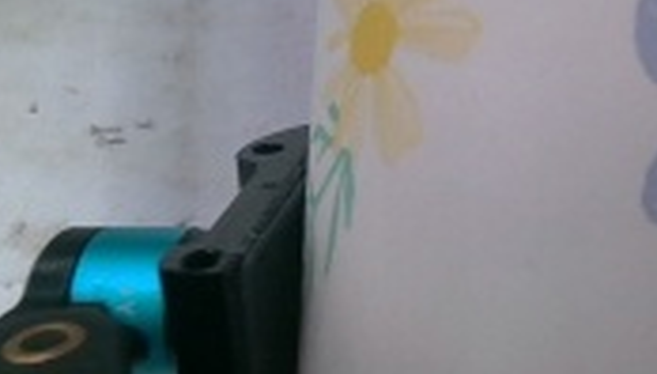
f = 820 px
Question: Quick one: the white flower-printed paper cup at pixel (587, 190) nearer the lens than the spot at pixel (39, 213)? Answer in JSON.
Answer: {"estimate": true}

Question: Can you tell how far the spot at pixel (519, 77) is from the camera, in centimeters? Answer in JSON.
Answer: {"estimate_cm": 5.4}

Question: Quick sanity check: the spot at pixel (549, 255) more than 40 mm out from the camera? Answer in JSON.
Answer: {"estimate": true}

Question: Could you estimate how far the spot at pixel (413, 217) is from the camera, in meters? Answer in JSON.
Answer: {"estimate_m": 0.057}

